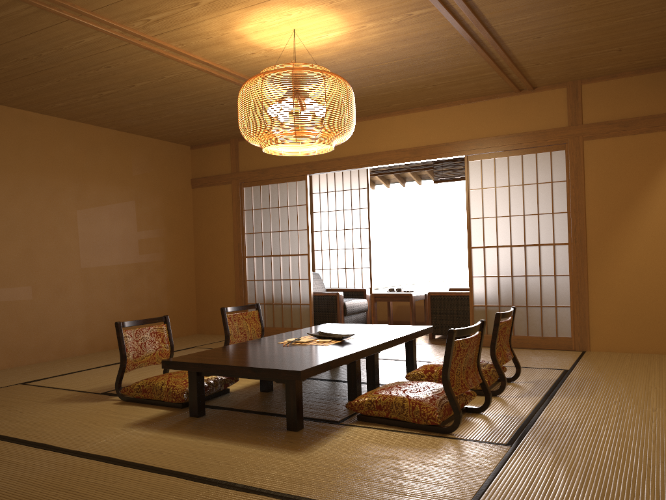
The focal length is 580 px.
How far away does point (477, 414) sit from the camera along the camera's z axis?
334 centimetres

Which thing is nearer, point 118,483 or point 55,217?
point 118,483

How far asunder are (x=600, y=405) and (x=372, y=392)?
1.37m

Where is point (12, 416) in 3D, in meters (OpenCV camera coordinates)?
(-2.04, 0.98, 3.66)

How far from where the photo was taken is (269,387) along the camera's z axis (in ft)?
13.5

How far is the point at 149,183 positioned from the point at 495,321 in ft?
16.0

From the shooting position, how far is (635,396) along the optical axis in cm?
363

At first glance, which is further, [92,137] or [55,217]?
[92,137]

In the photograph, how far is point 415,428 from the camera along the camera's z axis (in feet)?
10.1

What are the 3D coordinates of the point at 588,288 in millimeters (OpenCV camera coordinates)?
(2352, 250, 5313)

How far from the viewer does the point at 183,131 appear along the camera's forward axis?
6.83 metres

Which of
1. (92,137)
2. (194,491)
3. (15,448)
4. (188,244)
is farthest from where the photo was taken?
(188,244)

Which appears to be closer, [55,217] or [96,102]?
[96,102]

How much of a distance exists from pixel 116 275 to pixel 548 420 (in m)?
5.05

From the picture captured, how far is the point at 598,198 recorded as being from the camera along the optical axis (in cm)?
526

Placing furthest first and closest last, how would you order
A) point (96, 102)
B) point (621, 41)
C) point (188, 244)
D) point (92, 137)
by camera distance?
1. point (188, 244)
2. point (92, 137)
3. point (96, 102)
4. point (621, 41)

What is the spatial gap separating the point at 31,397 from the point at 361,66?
359 centimetres

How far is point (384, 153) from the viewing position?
628 centimetres

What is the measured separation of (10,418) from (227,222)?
4120 mm

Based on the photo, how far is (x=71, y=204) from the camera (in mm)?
6109

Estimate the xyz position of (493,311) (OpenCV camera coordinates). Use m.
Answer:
(2.29, 0.71, 8.19)

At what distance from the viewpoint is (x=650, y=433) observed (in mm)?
2877

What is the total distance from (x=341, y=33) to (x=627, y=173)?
291 centimetres
